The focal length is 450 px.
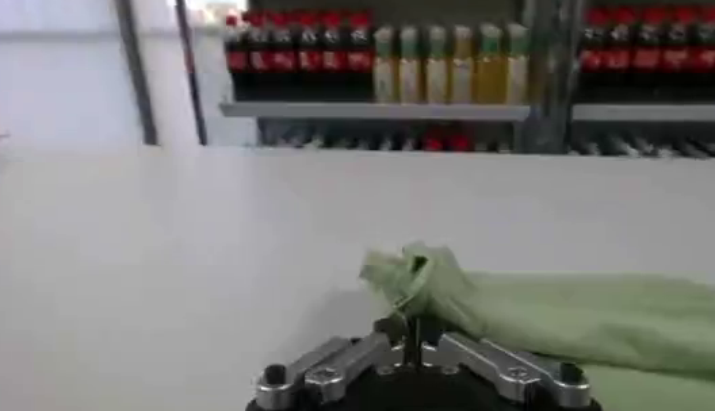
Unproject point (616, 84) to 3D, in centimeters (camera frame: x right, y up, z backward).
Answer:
(70.3, 32.8, -117.5)

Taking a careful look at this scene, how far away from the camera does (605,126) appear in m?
1.386

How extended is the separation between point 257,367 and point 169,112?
2.072m

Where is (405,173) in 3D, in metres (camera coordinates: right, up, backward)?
(0.056, 0.036, -0.509)

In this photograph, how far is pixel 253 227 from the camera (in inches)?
15.41

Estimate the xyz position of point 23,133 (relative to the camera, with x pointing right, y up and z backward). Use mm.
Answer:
(-1612, 349, -2249)

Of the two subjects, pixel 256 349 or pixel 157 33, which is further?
pixel 157 33

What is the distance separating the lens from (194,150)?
612mm

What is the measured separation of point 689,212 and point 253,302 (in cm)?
38.9

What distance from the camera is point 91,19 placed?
6.532ft

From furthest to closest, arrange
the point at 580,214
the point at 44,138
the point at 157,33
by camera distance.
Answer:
1. the point at 44,138
2. the point at 157,33
3. the point at 580,214

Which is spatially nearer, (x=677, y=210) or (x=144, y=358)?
(x=144, y=358)

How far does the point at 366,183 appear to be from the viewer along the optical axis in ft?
1.593

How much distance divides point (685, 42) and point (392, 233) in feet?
3.874

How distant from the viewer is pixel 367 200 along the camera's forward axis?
441 mm

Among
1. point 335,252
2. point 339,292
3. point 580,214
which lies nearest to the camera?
point 339,292

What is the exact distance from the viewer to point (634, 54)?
44.59 inches

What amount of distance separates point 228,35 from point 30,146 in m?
0.759

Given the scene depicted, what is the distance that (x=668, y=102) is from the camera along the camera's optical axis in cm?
114.1

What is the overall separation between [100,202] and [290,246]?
22.8cm

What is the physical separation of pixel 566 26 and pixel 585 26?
137 mm

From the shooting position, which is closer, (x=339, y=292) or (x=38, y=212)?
(x=339, y=292)

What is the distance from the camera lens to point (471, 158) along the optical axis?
0.555 metres
